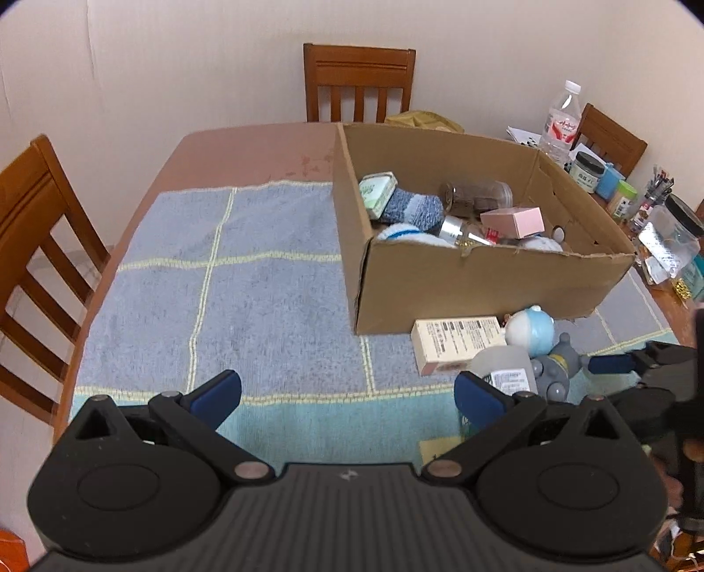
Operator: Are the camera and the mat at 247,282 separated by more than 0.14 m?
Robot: yes
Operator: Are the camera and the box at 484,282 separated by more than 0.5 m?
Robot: no
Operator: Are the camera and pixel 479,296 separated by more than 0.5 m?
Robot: no
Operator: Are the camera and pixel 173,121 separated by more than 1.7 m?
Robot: no
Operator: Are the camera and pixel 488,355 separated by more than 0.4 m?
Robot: no
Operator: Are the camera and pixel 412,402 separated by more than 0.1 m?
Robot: yes
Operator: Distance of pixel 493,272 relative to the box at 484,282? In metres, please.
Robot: 0.011 m
